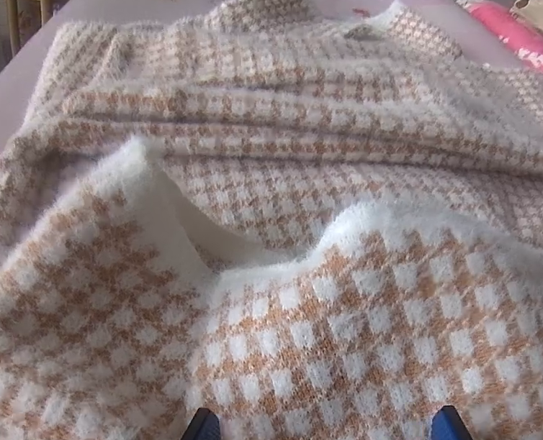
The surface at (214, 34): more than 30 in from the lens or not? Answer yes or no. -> No.
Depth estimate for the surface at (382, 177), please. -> 9.9 in.
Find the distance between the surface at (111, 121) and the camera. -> 9.4 in.
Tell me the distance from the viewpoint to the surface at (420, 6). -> 23.8 in.
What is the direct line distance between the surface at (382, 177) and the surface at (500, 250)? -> 5.3 in.
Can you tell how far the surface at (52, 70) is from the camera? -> 11.0 in.
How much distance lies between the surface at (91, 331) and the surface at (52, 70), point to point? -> 8.7 in.
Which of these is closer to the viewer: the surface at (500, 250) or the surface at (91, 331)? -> The surface at (500, 250).
